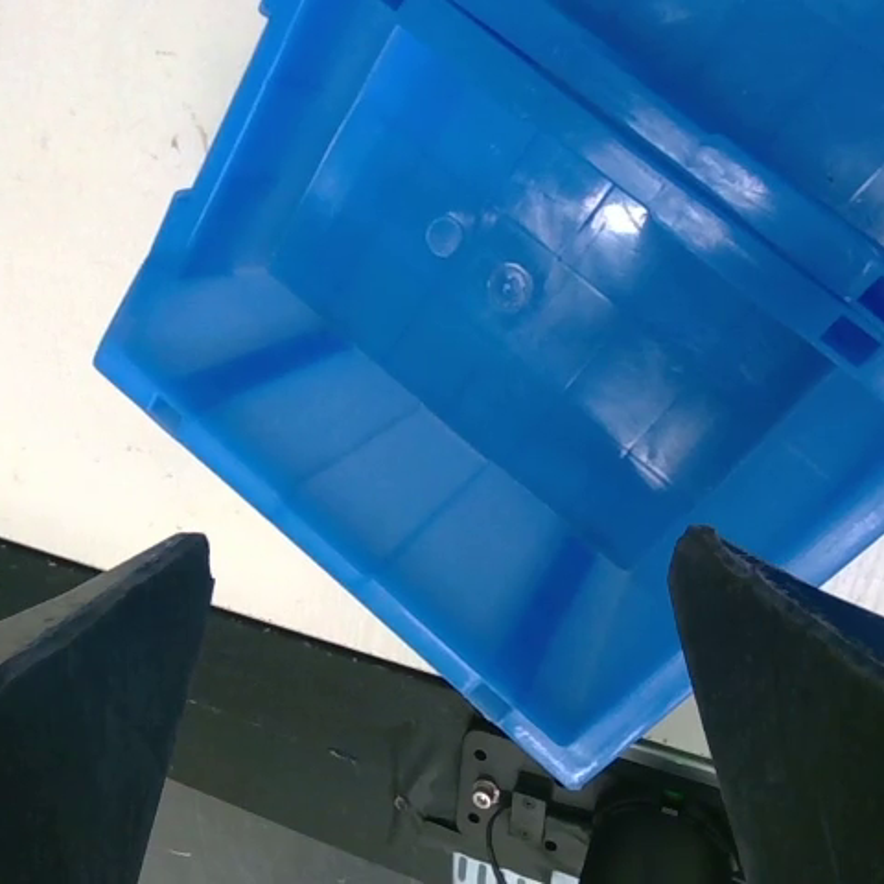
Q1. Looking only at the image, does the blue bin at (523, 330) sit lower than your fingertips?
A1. No.

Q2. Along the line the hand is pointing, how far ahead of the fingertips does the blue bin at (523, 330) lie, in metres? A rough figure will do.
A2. About 0.16 metres along the axis.

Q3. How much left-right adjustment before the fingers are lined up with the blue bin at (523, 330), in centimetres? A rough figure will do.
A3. Best guess: 3 centimetres right.

